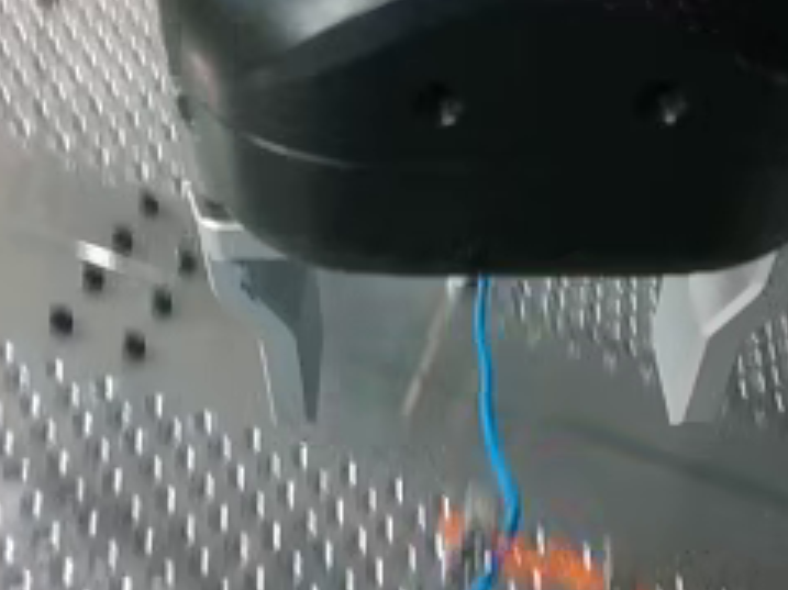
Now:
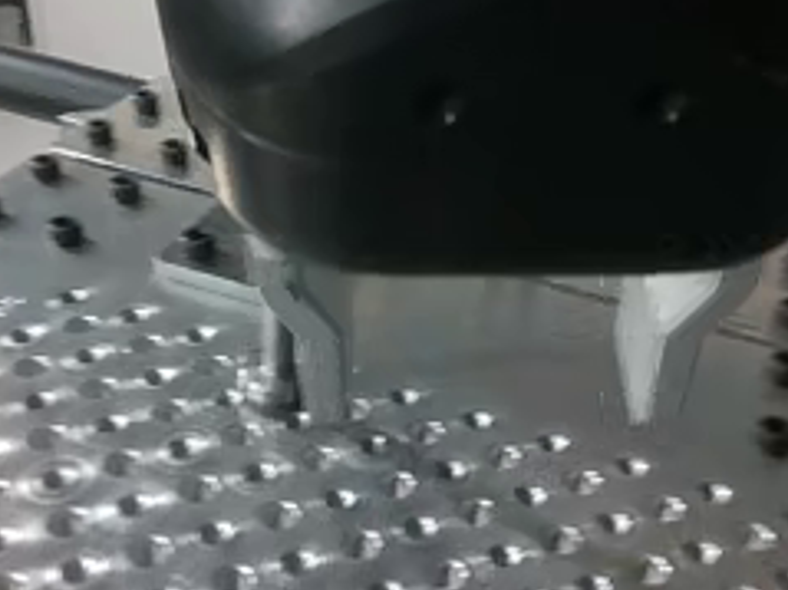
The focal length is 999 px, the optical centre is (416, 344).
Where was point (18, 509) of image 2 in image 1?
out of view
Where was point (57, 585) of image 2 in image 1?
out of view
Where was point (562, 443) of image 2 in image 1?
out of view
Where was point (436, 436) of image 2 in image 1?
out of view
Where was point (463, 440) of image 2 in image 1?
out of view
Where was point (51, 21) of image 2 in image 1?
out of view
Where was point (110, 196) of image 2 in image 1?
out of view
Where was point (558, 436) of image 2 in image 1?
out of view
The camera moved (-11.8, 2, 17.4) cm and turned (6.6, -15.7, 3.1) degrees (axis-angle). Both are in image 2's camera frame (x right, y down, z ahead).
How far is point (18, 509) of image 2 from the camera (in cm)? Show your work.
In image 1: out of view, so can't triangulate
Depth ~ 21.9 cm
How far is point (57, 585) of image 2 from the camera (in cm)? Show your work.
In image 1: out of view, so can't triangulate
Depth ~ 20.3 cm
